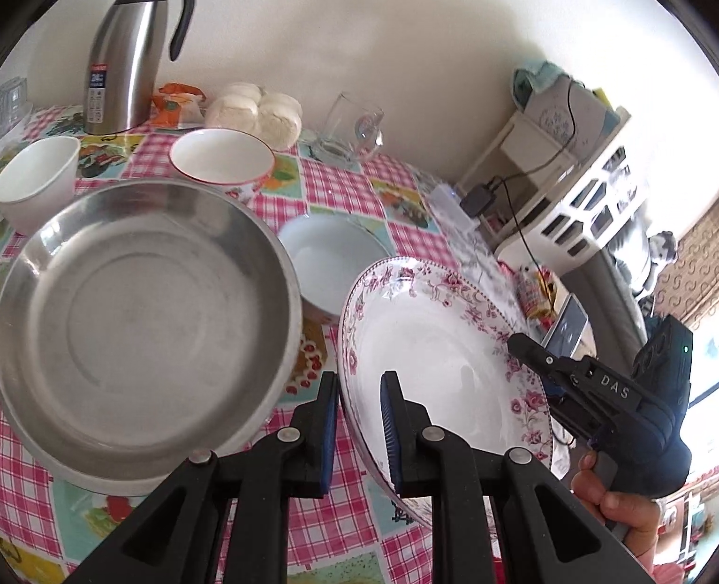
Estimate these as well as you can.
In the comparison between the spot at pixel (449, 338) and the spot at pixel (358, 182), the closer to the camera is the spot at pixel (449, 338).
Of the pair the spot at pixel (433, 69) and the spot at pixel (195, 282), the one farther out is the spot at pixel (433, 69).
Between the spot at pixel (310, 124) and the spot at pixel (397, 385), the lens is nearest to the spot at pixel (397, 385).
